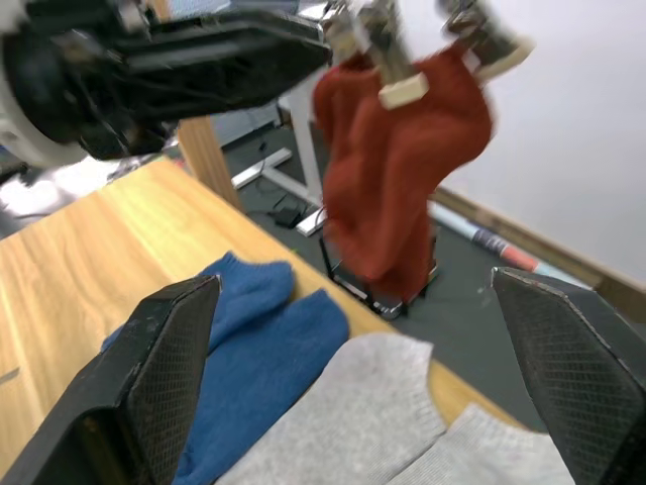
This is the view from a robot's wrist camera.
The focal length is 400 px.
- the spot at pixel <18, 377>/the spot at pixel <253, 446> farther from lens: The spot at pixel <18, 377>
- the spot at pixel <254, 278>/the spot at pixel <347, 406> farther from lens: The spot at pixel <254, 278>
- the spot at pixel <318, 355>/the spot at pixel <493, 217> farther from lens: The spot at pixel <493, 217>
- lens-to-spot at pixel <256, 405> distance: 0.288 m
